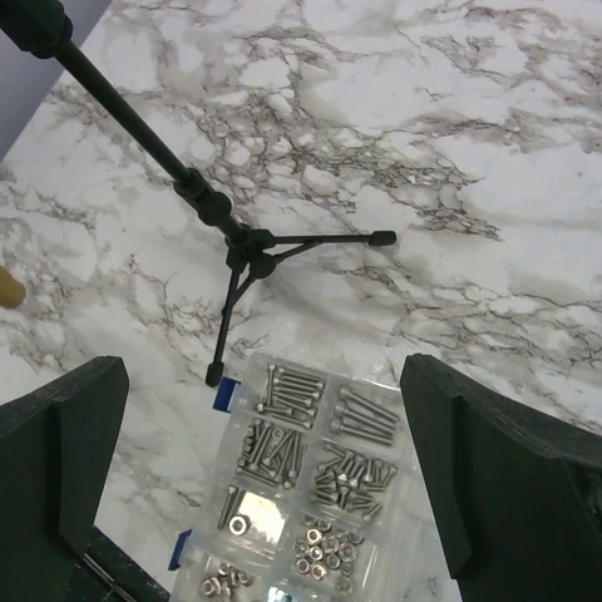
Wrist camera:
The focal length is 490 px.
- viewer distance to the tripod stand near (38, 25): 0.18 meters
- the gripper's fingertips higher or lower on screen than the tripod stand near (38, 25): lower
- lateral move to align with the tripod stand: left: 0.08 meters
